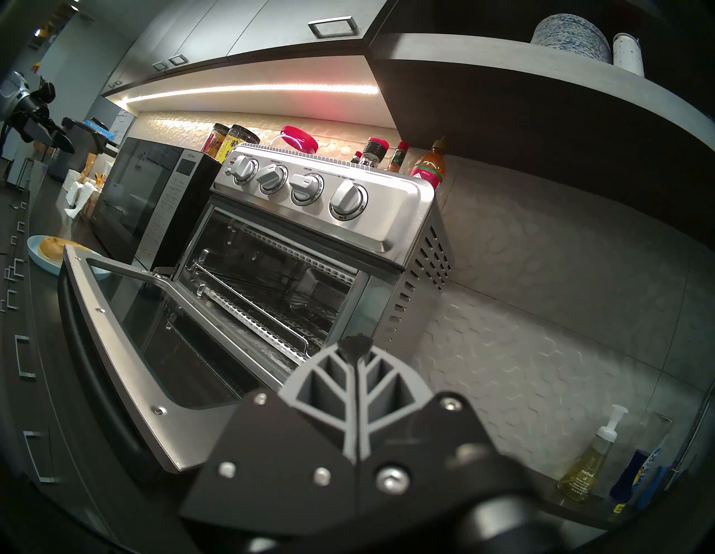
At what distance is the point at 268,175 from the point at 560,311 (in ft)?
2.040

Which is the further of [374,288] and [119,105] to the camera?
[119,105]

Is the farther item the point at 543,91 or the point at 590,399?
the point at 590,399

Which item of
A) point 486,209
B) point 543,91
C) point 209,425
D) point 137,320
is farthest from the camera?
point 486,209

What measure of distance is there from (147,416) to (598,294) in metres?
0.737

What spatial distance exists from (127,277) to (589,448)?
2.929 ft

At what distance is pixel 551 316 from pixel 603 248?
0.192 m

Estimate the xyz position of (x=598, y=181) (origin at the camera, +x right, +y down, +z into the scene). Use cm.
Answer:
(51.7, -18.7, 48.7)

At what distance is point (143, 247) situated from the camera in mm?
502

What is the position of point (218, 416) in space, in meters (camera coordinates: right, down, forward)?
(-0.101, 0.110, 0.188)

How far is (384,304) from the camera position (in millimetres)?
304

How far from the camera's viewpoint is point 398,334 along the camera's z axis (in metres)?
0.379

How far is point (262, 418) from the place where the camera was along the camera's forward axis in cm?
7.0

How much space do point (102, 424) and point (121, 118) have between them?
2.712 m

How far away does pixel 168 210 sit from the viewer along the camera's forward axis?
48.7cm

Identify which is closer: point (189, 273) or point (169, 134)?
point (189, 273)

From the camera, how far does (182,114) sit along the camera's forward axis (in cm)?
142.4

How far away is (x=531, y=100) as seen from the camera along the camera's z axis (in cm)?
40.5

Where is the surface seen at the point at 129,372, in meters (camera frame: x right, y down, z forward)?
(-0.168, 0.077, 0.176)

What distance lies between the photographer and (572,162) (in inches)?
19.23

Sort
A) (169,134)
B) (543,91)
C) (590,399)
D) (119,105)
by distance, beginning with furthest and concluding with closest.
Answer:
(119,105), (169,134), (590,399), (543,91)

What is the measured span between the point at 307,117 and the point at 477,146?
63.0 cm

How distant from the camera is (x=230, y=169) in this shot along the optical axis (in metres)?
0.430
